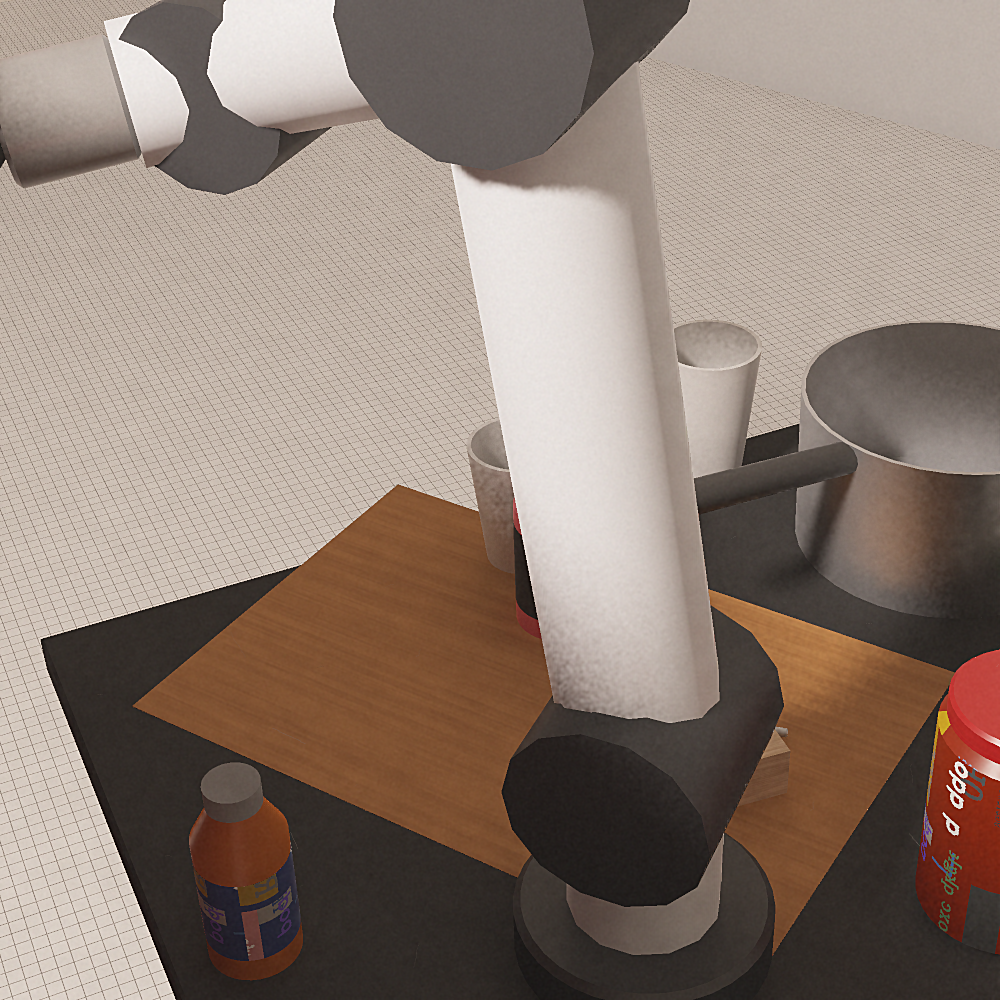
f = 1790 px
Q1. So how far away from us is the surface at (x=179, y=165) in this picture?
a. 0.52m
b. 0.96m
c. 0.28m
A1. b.

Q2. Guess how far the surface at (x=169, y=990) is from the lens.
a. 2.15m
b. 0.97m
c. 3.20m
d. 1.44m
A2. a.

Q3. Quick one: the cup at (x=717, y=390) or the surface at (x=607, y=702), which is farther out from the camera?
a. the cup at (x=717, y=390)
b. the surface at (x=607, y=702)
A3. a.

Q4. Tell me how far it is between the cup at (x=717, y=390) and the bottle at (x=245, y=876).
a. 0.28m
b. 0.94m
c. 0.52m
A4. c.

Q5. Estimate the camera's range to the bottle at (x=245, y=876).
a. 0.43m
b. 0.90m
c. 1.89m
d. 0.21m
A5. b.

